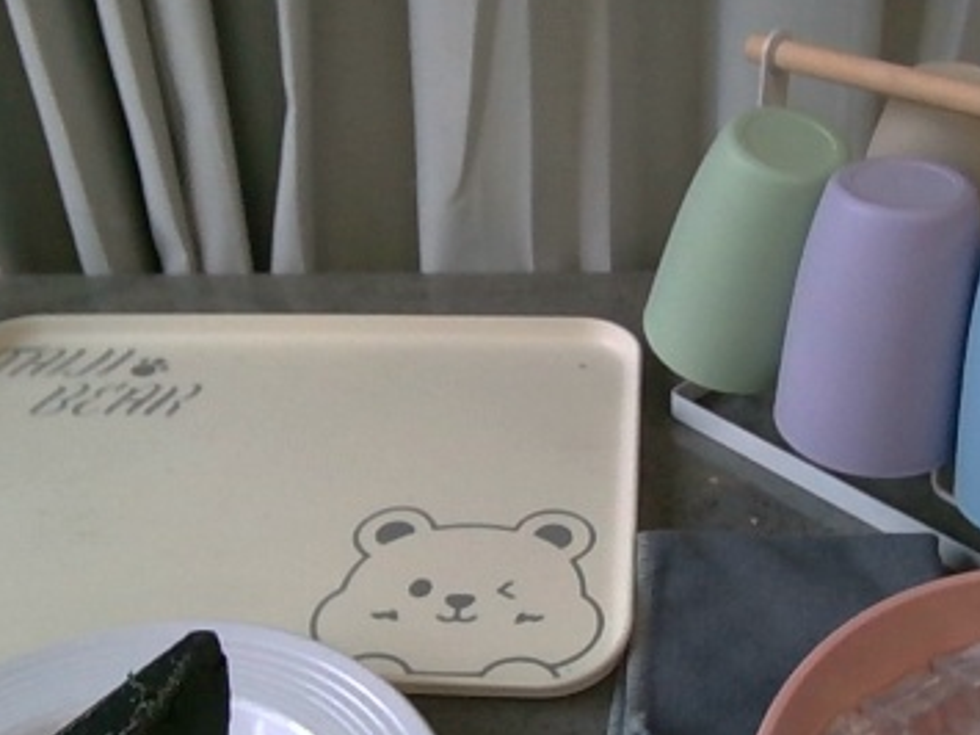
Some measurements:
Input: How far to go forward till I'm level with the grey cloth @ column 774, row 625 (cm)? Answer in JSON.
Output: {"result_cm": 24.0}
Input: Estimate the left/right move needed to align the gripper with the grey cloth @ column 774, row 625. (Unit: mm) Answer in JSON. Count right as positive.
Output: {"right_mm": 58}
